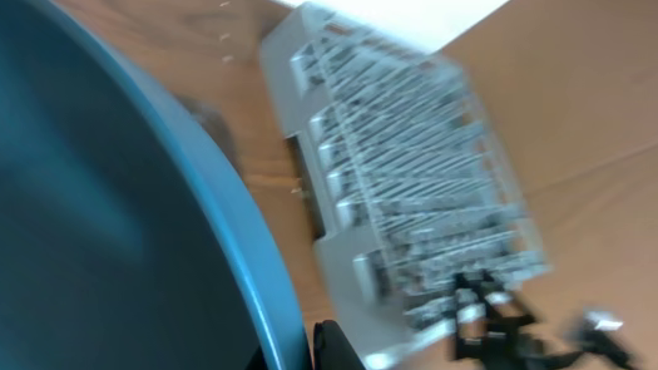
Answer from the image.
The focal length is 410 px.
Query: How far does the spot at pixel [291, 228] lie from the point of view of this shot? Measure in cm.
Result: Approx. 51.5 cm.
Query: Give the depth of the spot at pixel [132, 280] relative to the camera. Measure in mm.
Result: Approx. 125 mm.
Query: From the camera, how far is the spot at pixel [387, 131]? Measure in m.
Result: Approx. 0.612 m.
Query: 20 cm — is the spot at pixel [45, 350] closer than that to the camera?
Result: Yes.
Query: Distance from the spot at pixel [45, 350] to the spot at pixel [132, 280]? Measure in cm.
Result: Approx. 4.6 cm.
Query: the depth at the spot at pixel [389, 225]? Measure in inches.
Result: Approx. 20.8 in.
